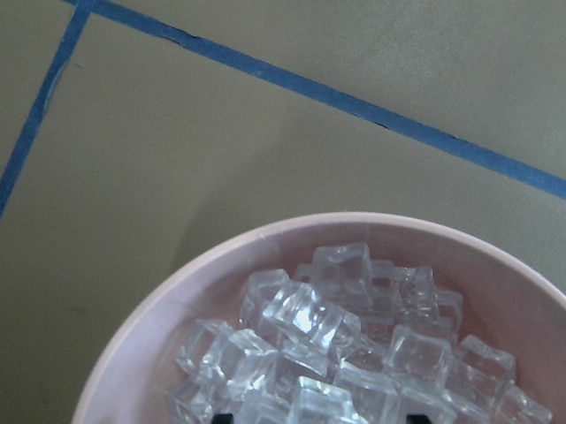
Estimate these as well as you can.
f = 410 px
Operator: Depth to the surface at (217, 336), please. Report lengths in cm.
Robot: 18.0
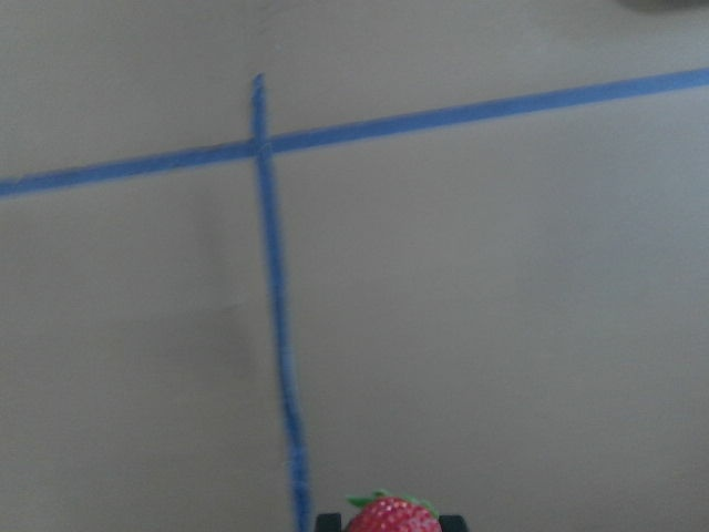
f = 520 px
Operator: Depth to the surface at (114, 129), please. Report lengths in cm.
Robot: 27.5
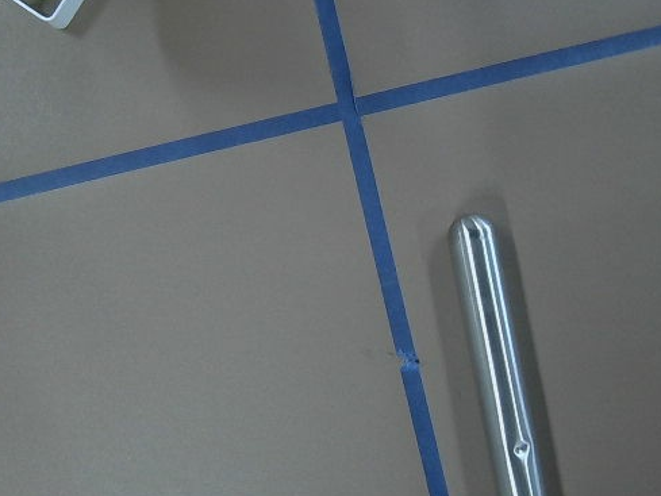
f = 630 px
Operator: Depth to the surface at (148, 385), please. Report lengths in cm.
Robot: 34.0
